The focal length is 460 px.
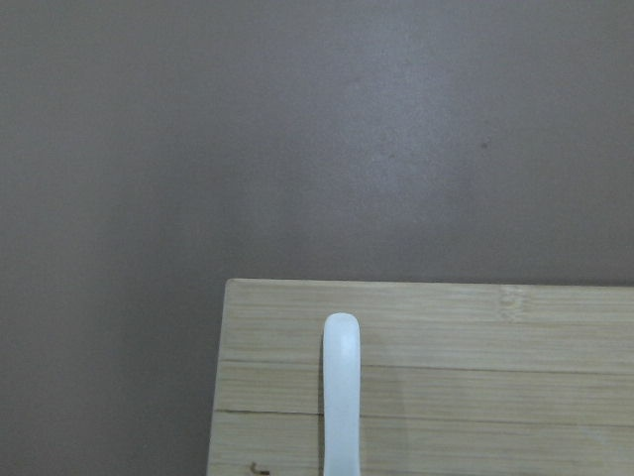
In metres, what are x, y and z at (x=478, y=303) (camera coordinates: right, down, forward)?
(0.079, 0.033, 0.226)

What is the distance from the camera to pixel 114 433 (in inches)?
8.94

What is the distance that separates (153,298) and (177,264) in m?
0.023

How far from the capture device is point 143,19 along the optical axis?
0.311m

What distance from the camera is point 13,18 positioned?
12.41 inches

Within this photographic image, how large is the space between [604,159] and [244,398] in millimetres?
241

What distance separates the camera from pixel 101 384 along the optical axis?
9.26 inches

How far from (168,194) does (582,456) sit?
0.812ft

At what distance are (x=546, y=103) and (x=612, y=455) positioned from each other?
0.195m

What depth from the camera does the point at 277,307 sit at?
0.750ft

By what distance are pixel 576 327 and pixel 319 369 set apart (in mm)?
125

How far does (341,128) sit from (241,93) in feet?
0.223

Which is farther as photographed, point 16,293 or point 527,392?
point 16,293

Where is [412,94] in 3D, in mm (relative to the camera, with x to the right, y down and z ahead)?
(59, -88, 285)

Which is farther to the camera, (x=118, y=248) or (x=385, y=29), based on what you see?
(x=385, y=29)

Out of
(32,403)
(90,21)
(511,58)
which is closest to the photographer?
(32,403)

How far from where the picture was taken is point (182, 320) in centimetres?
24.4

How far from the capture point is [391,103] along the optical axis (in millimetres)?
284

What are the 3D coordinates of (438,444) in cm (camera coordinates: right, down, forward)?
(5.4, 9.4, 20.6)

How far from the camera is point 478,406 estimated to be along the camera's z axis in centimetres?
21.0

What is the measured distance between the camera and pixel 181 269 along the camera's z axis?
0.832 ft

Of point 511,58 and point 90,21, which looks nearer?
point 511,58

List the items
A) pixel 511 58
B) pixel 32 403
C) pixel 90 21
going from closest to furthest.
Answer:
1. pixel 32 403
2. pixel 511 58
3. pixel 90 21
